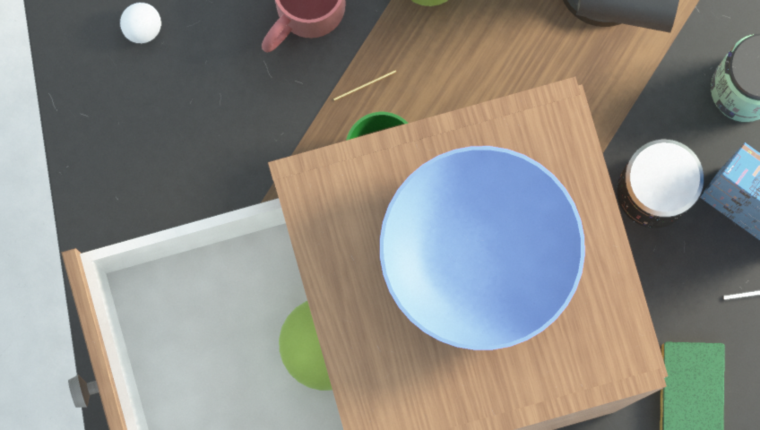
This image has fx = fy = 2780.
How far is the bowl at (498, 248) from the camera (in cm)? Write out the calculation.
Actual size ≈ 16.0 cm
Edge pixels: (380, 248), (583, 248)
Apparent size = 583 - 380 = 203 px
Depth = focal length · actual size / apparent size = 2780 · 16.0 / 203 = 219.1 cm
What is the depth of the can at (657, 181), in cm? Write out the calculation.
Actual size ≈ 7.3 cm
Edge pixels: (632, 156), (686, 210)
Apparent size = √((686 - 632)² + (210 - 156)²) = 76 px
Depth = focal length · actual size / apparent size = 2780 · 7.3 / 76 = 267.0 cm
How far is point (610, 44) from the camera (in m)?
2.763
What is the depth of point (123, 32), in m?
2.743
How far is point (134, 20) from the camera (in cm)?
272.8
